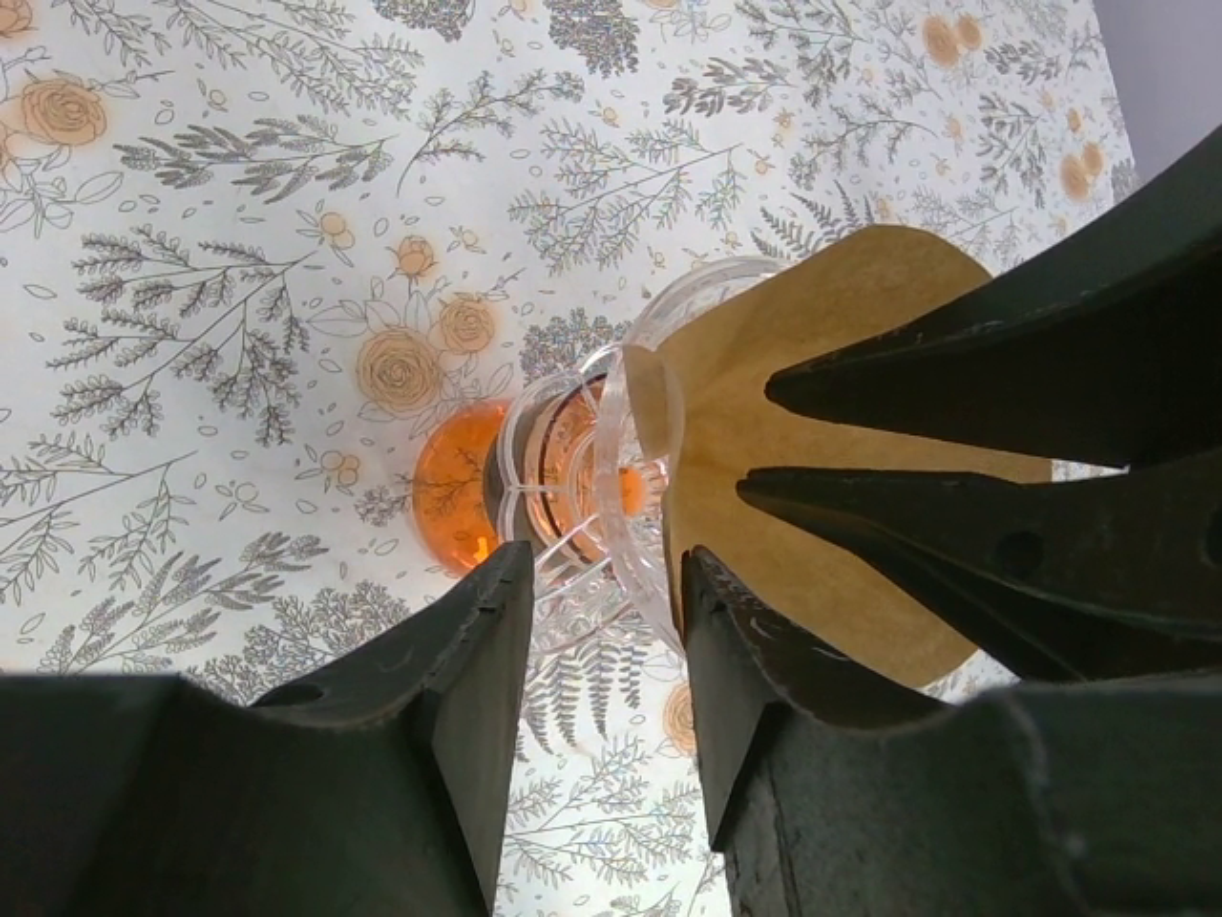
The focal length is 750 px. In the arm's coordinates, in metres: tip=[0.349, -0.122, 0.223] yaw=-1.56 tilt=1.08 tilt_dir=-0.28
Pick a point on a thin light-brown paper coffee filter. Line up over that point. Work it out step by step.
Thin light-brown paper coffee filter: pixel (881, 277)
Spot straight below the gripper: (381, 565)
Gap right in the picture ≈ 0.052 m
Gap up in the picture ≈ 0.060 m
Picture right, in the arm's axes = (cos(yaw), sin(yaw)) = (cos(-1.56), sin(-1.56)) = (0.011, -1.000)
Picture up, in the arm's axes = (-sin(yaw), cos(yaw)) = (1.000, 0.011)
Move = gap right × picture right + gap up × picture up = 0.052 × (0.011, -1.000) + 0.060 × (1.000, 0.011) = (0.061, -0.051) m
Goal = tip + move = (0.349, -0.122) + (0.061, -0.051) = (0.410, -0.173) m
Distance to move = √(0.061² + (-0.051)²) = 0.080 m
Lined up before moving (within 0.02 m)? 0.080 ≥ 0.02, so no
